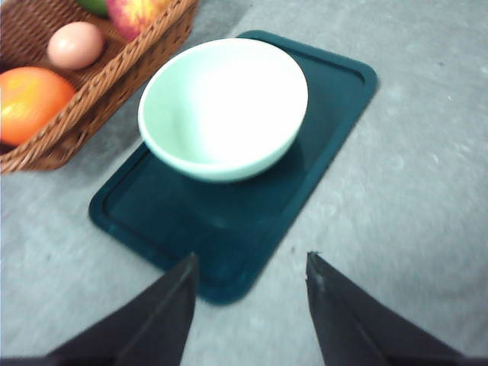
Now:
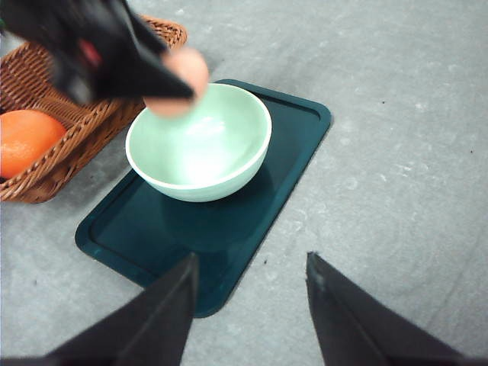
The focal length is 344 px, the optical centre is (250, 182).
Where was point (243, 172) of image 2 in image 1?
[271, 153]
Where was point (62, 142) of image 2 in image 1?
[70, 107]
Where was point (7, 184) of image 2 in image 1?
[11, 154]
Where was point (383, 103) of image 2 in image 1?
[440, 65]
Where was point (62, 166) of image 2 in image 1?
[72, 133]
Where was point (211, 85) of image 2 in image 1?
[237, 40]
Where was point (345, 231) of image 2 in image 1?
[385, 220]
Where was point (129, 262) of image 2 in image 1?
[145, 242]
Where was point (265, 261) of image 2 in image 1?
[293, 249]
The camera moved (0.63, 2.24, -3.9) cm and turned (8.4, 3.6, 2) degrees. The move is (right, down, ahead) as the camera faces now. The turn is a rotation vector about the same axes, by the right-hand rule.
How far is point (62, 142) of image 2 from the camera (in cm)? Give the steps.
Match in image 1: (70, 107)
Lens distortion: small
Without the rotation = (70, 107) rotated by (-8.4, -3.6, -2) degrees = (44, 164)
Parallax in y = 164 − 142 = 22 px
Pixels from centre = 164 − 182 = -18 px
Depth = (focal length × move down − pixels from centre × move ahead) / parallax = (344 × 2.24 − (-18) × (-3.9)) / 22 = (770.56 − 70.2) / 22 = 700.36 / 22 = 31.8 cm
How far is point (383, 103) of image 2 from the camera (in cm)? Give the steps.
Match in image 1: (440, 65)
Lens distortion: small
Without the rotation = (440, 65) rotated by (-8.4, -3.6, -2) degrees = (403, 116)
Parallax in x = 403 − 383 = 20 px
Pixels from centre = 403 − 250 = 153 px
Depth = (focal length × move right − pixels from centre × move ahead) / parallax = (344 × 0.63 − 153 × (-3.9)) / 20 = (216.72 − (-596.7)) / 20 = 813.42 / 20 = 40.7 cm
